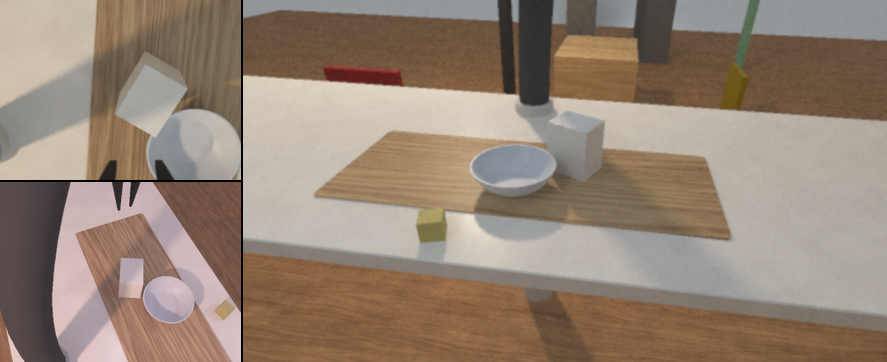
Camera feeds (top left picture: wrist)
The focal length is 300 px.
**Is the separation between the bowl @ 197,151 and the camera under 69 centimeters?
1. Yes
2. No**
1. Yes

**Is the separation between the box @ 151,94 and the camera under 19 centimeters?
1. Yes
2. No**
2. No

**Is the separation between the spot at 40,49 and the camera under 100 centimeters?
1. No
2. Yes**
2. Yes

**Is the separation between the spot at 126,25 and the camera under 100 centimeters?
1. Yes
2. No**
1. Yes

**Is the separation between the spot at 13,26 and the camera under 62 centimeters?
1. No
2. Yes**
2. Yes

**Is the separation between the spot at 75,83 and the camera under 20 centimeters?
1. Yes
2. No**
2. No

